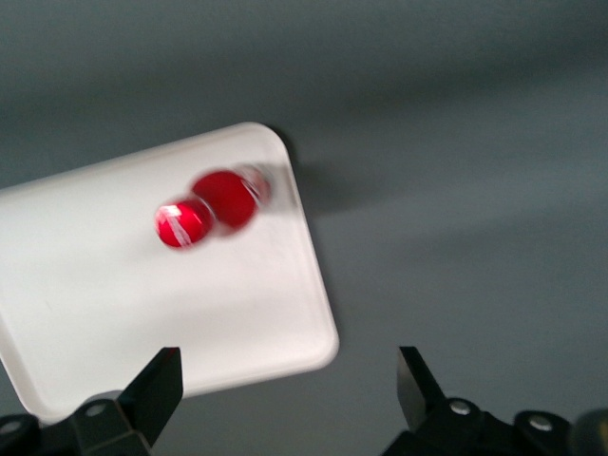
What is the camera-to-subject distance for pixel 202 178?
0.262 meters

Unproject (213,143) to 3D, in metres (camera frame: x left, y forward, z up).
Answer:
(0.093, 0.357, 0.082)

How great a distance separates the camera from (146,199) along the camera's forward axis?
14.57 inches

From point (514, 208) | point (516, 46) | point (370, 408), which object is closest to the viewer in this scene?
point (516, 46)

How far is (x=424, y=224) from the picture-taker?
370 millimetres

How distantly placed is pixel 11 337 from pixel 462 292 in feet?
1.637

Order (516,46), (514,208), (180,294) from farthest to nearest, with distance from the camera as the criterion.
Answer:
(180,294)
(514,208)
(516,46)

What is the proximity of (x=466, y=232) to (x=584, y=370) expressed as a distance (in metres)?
0.214

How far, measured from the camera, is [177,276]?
38.8cm

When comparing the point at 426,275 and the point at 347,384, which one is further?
the point at 347,384

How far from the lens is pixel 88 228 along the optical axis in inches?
14.90

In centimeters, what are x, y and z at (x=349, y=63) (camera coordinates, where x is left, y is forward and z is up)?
(-3.8, 33.9, 15.4)

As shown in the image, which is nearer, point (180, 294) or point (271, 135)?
point (271, 135)

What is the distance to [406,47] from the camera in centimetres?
33.5

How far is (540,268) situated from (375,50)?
0.275 m

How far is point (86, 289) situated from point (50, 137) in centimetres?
16.1

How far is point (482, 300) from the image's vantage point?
0.386 metres

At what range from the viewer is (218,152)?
359 mm

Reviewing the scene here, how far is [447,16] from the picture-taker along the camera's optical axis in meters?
0.328

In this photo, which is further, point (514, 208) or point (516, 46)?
point (514, 208)

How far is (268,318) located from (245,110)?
21.6 centimetres

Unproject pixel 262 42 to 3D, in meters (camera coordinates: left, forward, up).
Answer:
(0.042, 0.336, 0.172)

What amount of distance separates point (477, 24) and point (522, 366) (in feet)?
1.170
